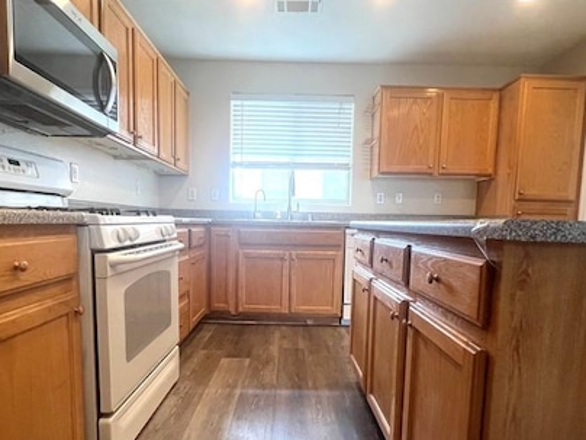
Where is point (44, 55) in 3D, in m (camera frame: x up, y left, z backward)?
(0.60, 0.93, -1.42)

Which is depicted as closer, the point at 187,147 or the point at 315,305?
the point at 315,305

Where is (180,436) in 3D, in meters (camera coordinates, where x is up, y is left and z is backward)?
(-0.92, 0.47, -1.44)

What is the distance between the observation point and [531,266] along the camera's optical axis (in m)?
0.66

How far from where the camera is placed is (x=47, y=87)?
4.45ft

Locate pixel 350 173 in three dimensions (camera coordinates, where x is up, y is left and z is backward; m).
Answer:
(0.45, -0.59, -3.84)

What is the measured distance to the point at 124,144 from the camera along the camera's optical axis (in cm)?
226

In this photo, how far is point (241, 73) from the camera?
3.80m

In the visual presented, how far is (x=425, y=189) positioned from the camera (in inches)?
150

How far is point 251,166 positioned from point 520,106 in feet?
8.13

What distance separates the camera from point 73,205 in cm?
223

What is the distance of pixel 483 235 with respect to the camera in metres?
0.71

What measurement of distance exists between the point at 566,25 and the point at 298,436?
3631 mm

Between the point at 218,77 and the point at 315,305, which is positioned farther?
the point at 218,77

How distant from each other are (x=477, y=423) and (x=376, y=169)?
10.1 ft

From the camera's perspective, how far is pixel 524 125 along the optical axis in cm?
327

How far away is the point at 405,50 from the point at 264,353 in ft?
9.64

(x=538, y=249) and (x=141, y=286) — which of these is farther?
(x=141, y=286)

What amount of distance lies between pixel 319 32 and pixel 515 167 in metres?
2.04

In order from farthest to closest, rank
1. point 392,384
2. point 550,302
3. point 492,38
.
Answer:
point 492,38
point 392,384
point 550,302

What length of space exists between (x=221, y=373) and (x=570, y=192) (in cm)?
329

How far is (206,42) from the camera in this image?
341cm

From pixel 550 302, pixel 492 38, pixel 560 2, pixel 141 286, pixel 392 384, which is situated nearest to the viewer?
pixel 550 302
